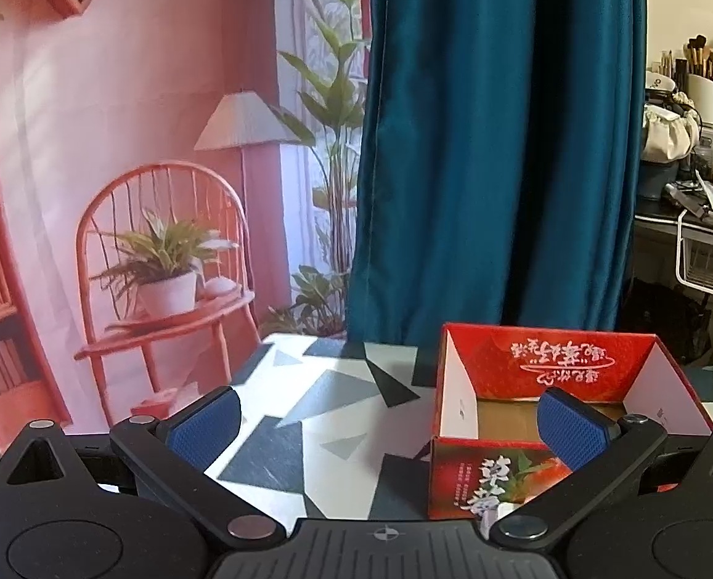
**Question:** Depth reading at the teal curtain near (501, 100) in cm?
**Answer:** 54.5

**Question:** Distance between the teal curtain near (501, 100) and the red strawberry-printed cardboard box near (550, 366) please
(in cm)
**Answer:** 36.2

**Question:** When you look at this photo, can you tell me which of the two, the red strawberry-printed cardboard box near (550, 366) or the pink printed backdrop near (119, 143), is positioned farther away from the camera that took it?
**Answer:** pink printed backdrop

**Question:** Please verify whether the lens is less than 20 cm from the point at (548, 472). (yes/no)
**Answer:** no

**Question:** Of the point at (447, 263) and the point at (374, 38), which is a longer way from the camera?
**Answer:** point at (447, 263)

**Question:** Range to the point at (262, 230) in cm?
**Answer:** 108.3

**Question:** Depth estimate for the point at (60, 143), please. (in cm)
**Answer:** 70.1

